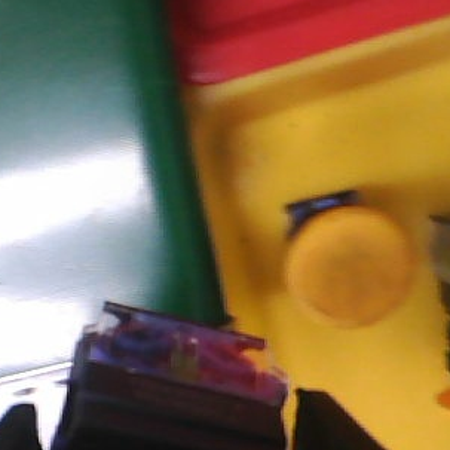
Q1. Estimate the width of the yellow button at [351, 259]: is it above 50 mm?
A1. no

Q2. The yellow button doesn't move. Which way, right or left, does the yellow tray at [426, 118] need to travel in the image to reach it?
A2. left

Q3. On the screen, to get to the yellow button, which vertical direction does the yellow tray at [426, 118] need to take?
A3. down

